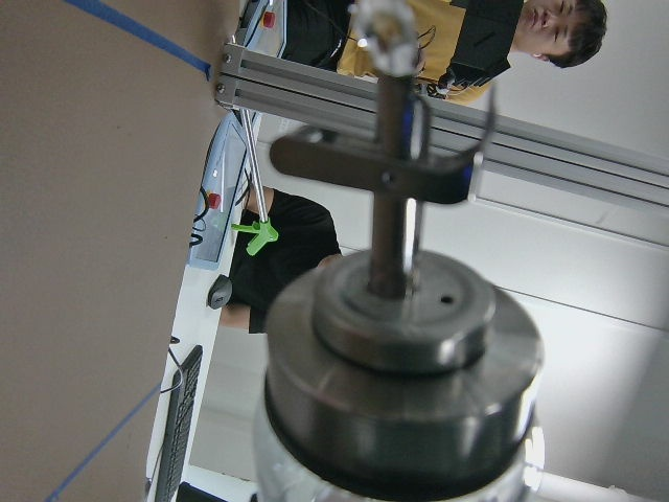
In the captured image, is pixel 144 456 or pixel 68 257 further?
pixel 144 456

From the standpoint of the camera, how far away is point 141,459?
645 millimetres

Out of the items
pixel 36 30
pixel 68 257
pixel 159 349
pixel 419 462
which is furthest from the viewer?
pixel 159 349

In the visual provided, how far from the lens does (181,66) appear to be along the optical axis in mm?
453

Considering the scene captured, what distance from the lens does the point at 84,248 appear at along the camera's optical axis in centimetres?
36.8

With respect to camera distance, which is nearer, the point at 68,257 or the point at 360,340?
the point at 360,340

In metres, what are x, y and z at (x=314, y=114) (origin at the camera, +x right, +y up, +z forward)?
(-0.024, 0.151, 0.541)

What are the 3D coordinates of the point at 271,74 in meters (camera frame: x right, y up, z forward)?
(-0.071, 0.193, 0.535)

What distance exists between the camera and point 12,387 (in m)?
0.323

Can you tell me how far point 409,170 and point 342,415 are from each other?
7.8 centimetres

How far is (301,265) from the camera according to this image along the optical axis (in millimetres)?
1544

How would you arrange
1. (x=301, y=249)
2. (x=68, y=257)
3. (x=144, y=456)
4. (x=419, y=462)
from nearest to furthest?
(x=419, y=462), (x=68, y=257), (x=144, y=456), (x=301, y=249)

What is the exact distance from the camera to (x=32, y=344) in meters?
0.334

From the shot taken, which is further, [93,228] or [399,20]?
[93,228]

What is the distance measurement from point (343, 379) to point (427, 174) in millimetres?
69

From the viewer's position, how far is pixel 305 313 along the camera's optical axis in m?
0.170

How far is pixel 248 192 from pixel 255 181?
7.53 inches

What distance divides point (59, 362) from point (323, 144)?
1.051 ft

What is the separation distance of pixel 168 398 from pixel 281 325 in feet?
3.298

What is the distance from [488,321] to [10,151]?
0.871 feet

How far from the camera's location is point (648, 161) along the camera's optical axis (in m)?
0.524

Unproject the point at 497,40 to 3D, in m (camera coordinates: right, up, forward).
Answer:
(0.377, 0.490, 1.130)

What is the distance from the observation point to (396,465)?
0.472 feet
